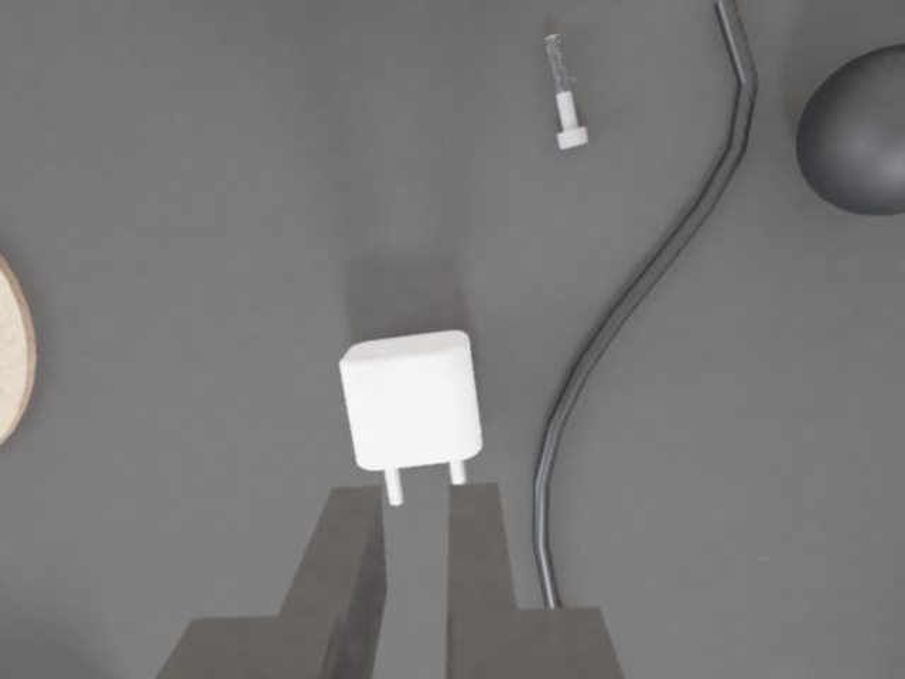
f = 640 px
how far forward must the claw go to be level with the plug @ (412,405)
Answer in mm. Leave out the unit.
37
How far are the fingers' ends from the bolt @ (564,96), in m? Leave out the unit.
0.117
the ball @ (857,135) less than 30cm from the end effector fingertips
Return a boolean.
true
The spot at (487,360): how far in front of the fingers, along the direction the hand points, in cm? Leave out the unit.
6.3
